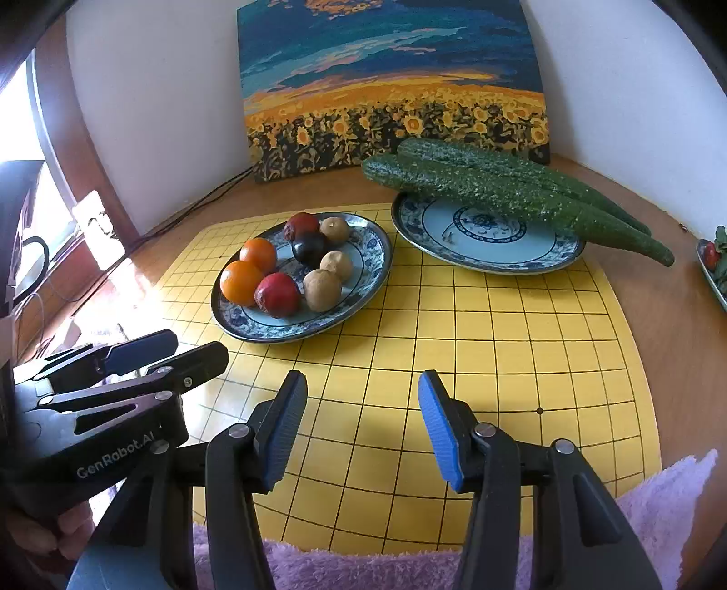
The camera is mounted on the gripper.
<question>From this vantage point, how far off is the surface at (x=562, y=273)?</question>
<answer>17.4 cm</answer>
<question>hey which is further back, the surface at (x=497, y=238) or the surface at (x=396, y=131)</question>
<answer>the surface at (x=396, y=131)</answer>
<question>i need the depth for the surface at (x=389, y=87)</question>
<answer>31.9 cm</answer>
